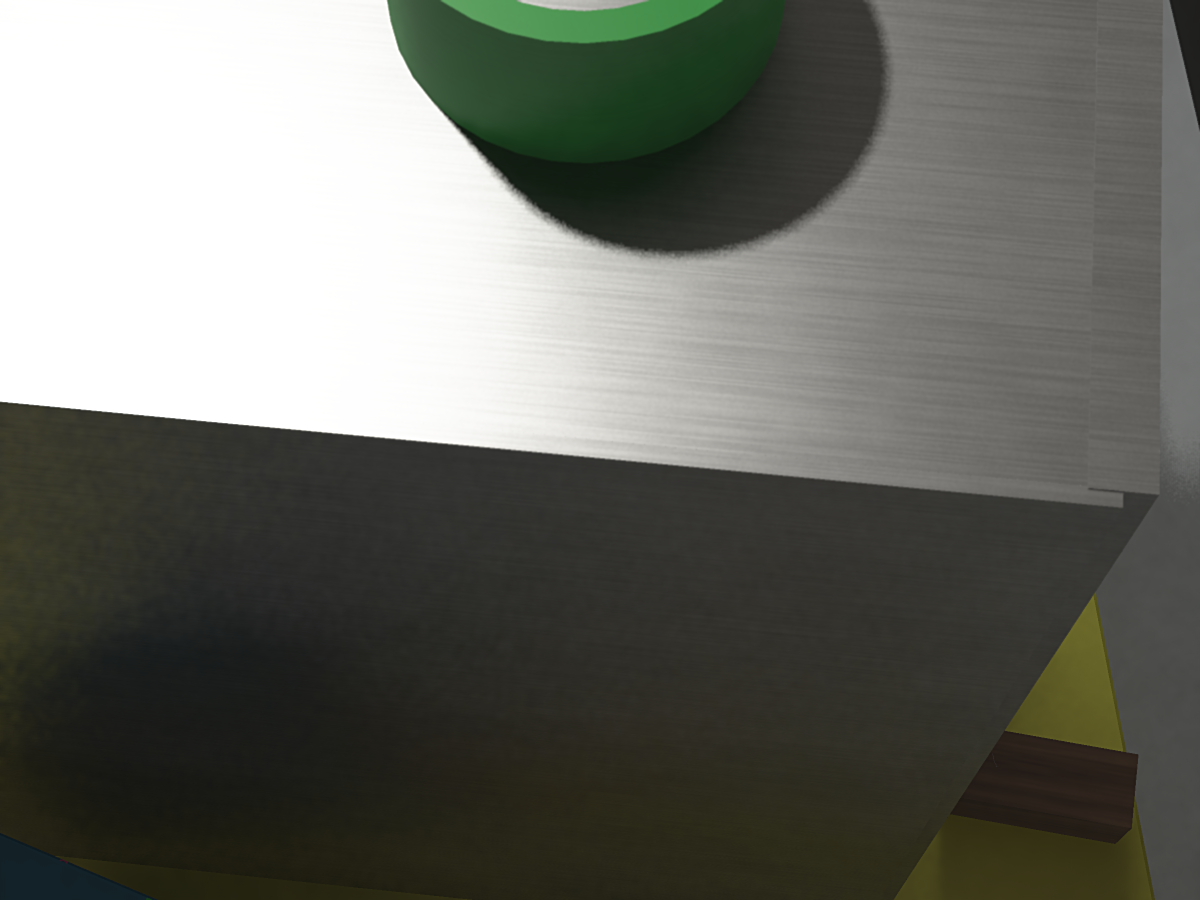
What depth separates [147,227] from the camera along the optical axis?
18.43 inches

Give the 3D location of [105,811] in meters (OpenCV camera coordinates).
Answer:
(-0.198, 0.145, 0.852)

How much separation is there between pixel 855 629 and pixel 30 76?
9.39 inches

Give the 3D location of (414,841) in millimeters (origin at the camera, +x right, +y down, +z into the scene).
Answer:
(-73, 155, 842)

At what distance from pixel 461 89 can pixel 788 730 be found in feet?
0.81

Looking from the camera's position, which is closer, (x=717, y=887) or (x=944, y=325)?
(x=944, y=325)

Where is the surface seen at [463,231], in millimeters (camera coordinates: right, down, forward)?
(-30, -48, 467)

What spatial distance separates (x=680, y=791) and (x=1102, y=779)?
0.29 m

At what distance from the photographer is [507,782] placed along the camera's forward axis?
73.1 centimetres

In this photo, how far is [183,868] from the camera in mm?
953

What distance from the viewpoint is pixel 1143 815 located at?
165.1 centimetres

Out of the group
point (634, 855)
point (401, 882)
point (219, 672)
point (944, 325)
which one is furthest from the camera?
point (401, 882)

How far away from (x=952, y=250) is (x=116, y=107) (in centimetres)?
18.9

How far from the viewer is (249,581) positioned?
1.809 ft

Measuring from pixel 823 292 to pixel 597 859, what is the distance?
0.43 m

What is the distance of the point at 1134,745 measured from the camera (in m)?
1.67

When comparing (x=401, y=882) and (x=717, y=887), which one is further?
(x=401, y=882)

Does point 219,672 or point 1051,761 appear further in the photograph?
point 1051,761

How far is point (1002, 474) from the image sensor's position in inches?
17.50

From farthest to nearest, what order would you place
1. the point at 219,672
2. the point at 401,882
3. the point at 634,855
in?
the point at 401,882, the point at 634,855, the point at 219,672

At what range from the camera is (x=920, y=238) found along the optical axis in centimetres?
46.6

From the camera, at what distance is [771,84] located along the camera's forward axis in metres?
0.48

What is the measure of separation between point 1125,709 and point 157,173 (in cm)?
134.1
